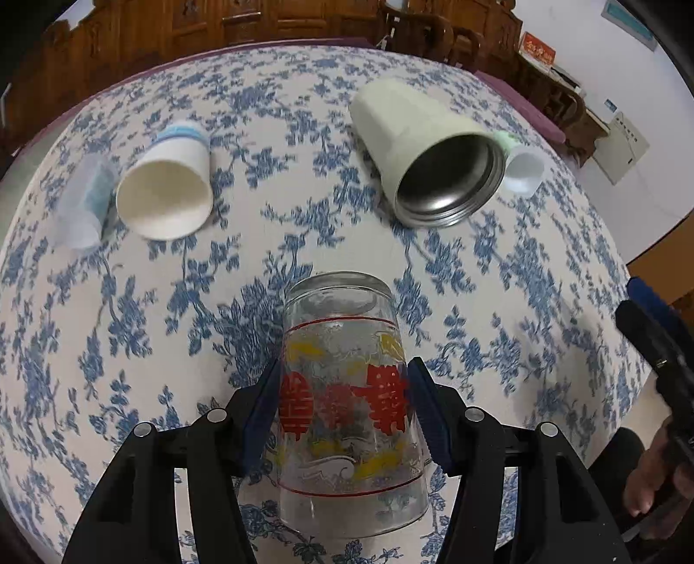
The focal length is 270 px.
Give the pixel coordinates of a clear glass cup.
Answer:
(347,391)

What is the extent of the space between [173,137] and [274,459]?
0.22m

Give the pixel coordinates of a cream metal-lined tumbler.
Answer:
(428,151)

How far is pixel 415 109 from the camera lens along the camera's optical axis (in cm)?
15.2

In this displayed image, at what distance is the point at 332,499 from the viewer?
65mm

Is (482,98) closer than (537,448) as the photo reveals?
No

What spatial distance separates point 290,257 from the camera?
17.5cm

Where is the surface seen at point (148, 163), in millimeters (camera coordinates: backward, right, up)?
(-118, -120, 74)

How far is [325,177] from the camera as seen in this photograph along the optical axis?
0.701 ft

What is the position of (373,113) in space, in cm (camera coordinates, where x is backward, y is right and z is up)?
(-17.9, 2.0, 13.2)

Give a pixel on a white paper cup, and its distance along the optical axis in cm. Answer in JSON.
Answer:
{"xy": [166, 190], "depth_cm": 14.0}

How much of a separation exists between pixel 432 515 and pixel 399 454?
97mm

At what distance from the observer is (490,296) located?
0.19 meters

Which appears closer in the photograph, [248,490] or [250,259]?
[248,490]

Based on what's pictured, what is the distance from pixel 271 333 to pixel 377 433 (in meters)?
0.09

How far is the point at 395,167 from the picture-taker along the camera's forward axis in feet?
0.50

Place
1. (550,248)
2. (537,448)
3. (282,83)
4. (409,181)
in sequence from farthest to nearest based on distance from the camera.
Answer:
(282,83)
(550,248)
(409,181)
(537,448)

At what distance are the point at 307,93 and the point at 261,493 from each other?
40.4cm

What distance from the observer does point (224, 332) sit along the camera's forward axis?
14.7 cm

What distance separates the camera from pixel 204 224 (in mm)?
177

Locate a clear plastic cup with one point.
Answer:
(84,203)
